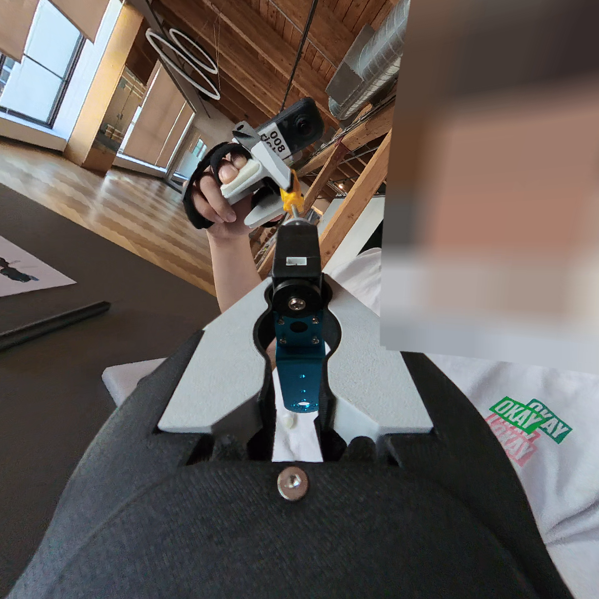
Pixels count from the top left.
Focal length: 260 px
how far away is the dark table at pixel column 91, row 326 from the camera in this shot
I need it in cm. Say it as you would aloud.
Thirty-four centimetres.

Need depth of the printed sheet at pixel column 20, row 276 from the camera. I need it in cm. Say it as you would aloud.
Thirty-five centimetres.

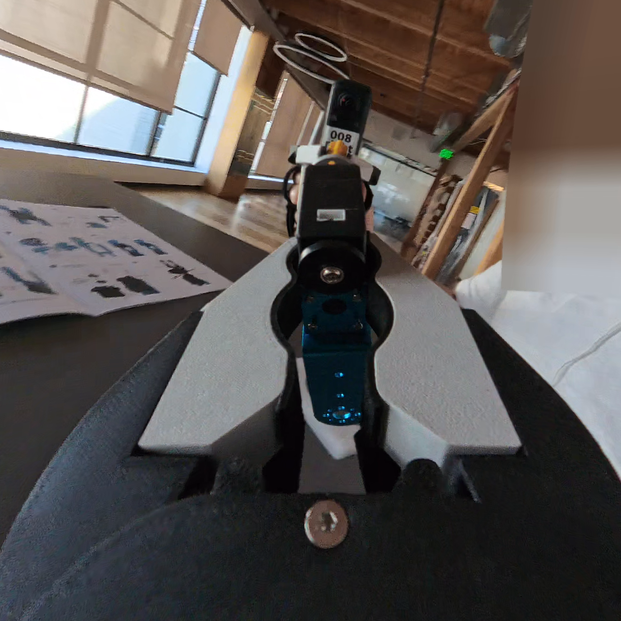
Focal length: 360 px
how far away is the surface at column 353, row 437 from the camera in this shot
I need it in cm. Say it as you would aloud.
Thirty-two centimetres.

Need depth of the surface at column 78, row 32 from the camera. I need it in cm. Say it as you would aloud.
Three hundred forty-one centimetres.

